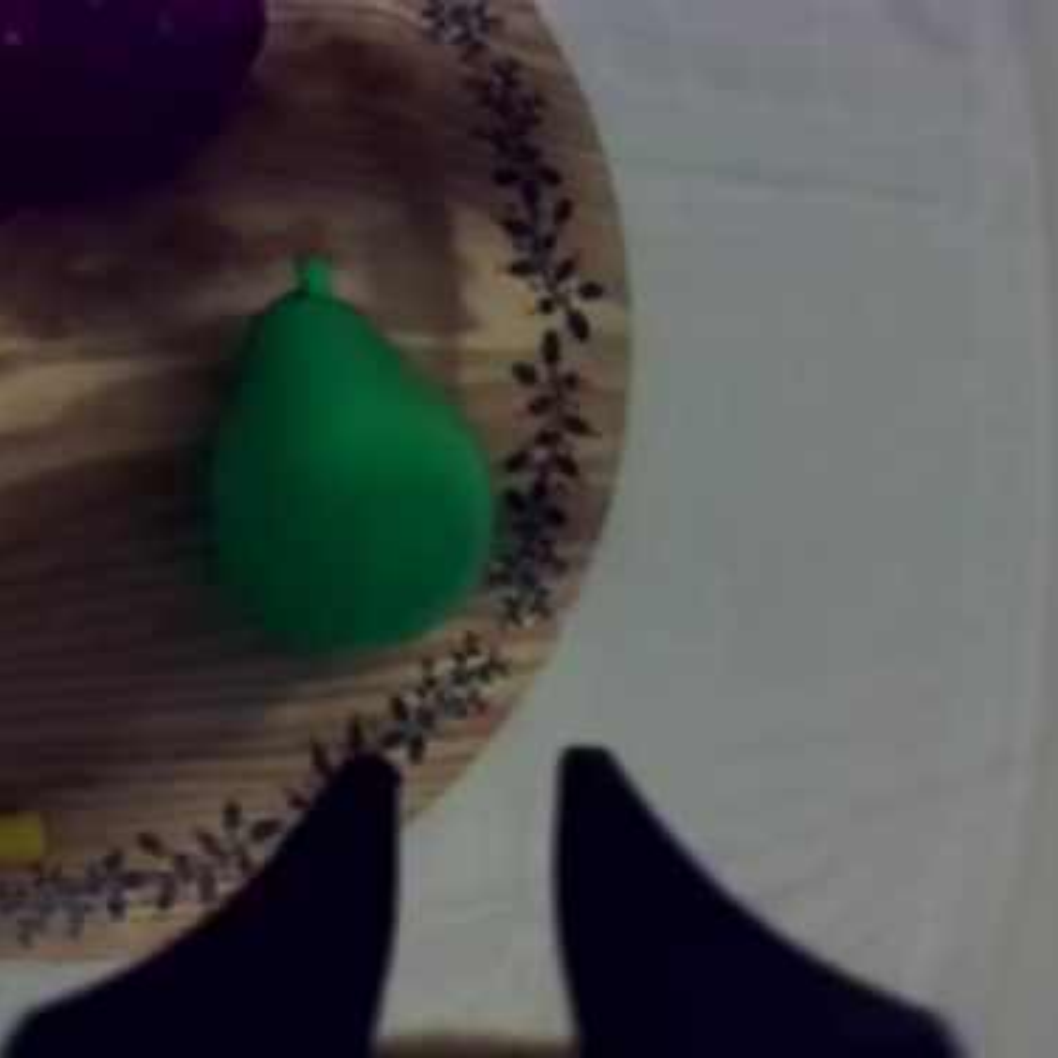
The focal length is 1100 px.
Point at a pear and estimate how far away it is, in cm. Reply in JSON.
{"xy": [347, 507], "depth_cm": 21.8}
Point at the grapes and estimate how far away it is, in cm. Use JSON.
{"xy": [111, 57], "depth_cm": 19.4}
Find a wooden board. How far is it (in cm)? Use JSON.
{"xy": [544, 339], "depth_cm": 28.0}
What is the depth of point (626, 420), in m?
0.290
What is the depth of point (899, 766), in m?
0.378
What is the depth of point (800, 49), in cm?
31.4
